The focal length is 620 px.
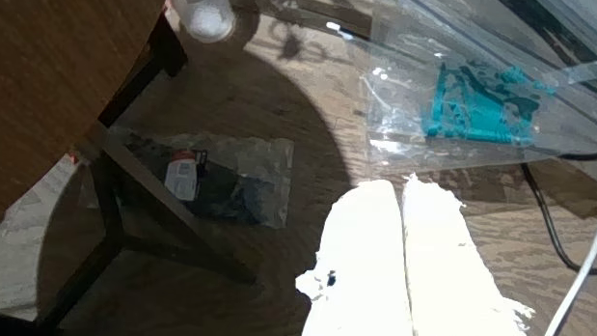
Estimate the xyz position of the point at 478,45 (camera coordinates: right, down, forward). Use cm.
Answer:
(15.0, -10.1, 52.3)

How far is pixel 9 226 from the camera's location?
74.7cm

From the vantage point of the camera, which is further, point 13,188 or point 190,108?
point 190,108

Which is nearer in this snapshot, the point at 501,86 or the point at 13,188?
the point at 13,188

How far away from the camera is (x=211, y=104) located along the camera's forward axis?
758 mm

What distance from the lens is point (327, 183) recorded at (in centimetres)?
70.4

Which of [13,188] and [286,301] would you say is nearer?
[13,188]

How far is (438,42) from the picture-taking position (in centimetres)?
54.3

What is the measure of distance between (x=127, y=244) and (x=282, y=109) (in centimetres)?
23.2

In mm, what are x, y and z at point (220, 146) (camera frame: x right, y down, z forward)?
(-91, -23, 737)

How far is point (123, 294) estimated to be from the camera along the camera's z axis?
2.257ft

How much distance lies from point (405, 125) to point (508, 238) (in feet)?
0.627

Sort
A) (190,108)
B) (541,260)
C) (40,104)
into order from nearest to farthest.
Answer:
1. (40,104)
2. (541,260)
3. (190,108)

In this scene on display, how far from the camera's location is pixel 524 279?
2.102 feet

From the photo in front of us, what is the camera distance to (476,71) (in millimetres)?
538

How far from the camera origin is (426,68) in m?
0.564

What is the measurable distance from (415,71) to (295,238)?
0.748ft

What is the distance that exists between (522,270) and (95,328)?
0.468 meters

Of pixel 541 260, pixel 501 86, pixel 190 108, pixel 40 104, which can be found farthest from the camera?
pixel 190 108

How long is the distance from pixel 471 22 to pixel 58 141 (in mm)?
372

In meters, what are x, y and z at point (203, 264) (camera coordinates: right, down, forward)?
(-0.104, 0.105, 0.673)

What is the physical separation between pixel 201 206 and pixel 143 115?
0.464 ft

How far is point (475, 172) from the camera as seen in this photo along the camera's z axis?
68.7 cm
